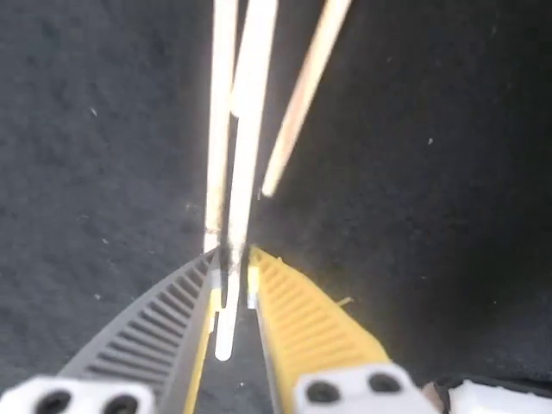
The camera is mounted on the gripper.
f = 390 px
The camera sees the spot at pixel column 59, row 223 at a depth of 14.1 cm.
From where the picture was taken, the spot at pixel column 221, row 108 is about 12.2 cm away.
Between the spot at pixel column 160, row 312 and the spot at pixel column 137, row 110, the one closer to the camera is the spot at pixel column 160, row 312.
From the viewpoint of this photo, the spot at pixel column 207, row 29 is 11.7 cm away.
